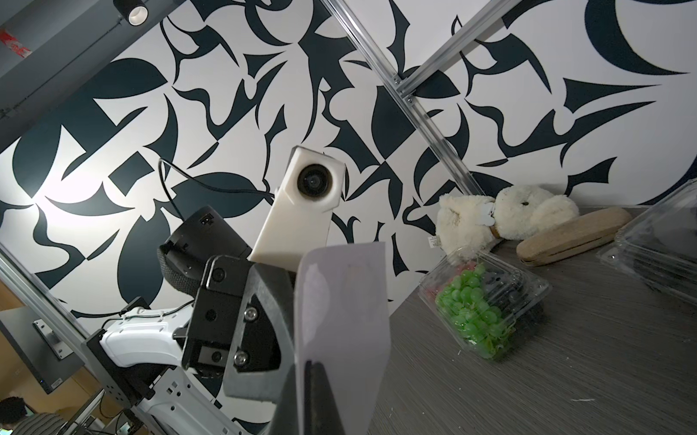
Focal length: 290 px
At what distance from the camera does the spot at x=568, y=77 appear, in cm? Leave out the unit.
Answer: 53.3
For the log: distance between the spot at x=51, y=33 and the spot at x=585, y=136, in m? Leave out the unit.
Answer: 2.512
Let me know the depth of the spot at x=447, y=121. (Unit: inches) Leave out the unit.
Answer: 31.8
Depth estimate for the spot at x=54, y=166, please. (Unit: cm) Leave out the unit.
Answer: 59.1
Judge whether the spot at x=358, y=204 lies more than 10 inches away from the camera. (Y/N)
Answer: Y
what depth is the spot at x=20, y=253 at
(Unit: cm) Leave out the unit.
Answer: 57.7
